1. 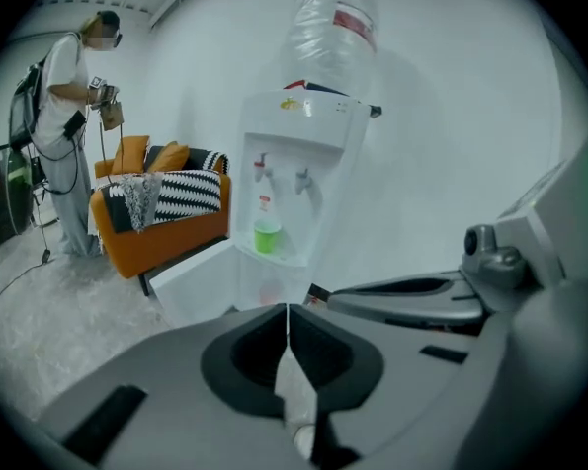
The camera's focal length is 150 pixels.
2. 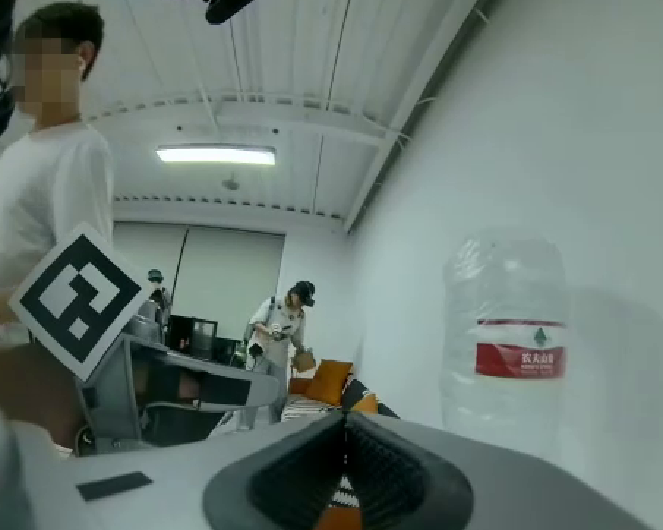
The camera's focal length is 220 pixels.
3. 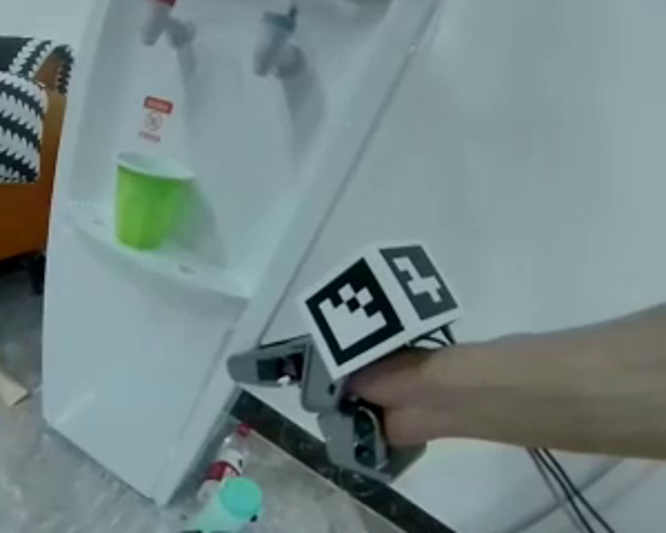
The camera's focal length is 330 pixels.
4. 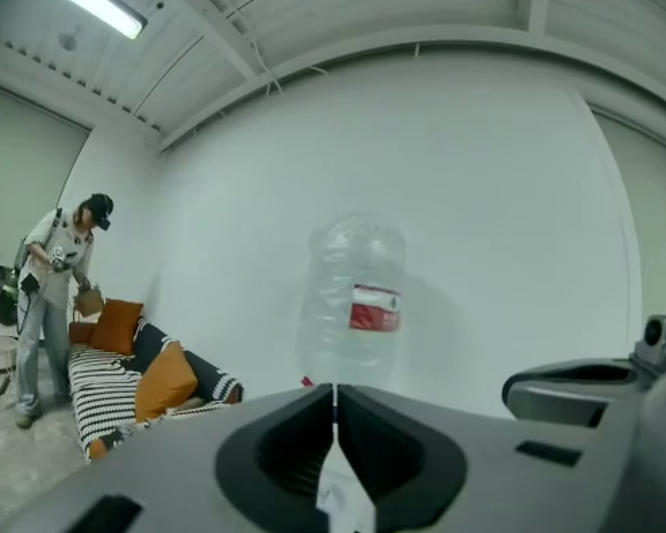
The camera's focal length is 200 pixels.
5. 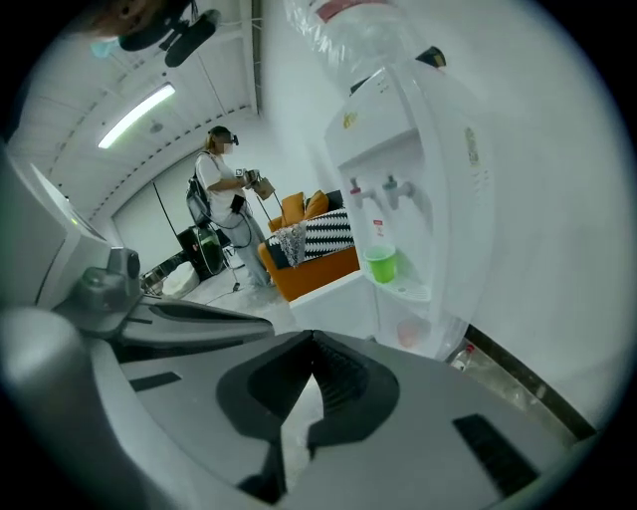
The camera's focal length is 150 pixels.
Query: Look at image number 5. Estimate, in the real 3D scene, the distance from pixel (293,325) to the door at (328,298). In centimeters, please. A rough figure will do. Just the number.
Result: 56
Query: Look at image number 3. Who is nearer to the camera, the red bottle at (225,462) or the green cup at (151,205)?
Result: green cup
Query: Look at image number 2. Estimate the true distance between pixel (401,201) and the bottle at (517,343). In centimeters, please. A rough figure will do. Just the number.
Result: 159
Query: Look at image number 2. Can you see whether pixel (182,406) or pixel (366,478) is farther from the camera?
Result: pixel (182,406)
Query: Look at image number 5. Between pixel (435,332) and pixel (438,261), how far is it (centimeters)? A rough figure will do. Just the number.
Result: 18
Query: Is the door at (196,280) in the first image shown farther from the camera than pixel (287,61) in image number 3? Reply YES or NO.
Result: YES
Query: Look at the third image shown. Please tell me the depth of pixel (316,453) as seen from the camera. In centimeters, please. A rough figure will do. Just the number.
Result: 71
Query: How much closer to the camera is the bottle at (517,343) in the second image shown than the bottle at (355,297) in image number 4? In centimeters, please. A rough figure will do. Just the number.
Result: 17
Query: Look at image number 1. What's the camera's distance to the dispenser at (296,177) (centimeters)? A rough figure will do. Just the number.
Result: 29
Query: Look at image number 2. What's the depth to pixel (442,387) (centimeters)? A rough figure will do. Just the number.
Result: 40
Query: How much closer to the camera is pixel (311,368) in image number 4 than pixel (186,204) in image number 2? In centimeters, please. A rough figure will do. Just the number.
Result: 300
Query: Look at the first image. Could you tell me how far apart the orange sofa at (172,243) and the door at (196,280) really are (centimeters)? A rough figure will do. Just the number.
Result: 38
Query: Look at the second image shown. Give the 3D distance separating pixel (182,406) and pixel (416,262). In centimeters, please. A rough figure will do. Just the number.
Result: 133
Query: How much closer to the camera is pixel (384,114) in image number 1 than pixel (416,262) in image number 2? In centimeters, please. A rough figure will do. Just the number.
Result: 88
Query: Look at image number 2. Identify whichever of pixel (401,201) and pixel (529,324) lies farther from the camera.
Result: pixel (401,201)
